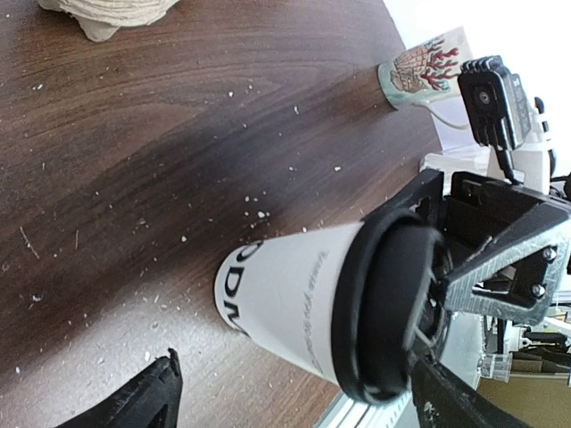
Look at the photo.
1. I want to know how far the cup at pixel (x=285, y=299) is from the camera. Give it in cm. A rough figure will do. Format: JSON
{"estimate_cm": 13}
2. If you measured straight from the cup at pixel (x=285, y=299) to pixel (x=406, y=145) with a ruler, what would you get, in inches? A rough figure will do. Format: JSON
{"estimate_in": 14}
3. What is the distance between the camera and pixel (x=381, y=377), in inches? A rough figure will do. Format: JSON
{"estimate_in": 4}
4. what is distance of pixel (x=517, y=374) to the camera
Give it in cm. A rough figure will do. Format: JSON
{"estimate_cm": 209}
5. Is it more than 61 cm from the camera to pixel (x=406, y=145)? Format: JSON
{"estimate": false}
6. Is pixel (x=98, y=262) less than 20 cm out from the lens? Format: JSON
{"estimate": true}
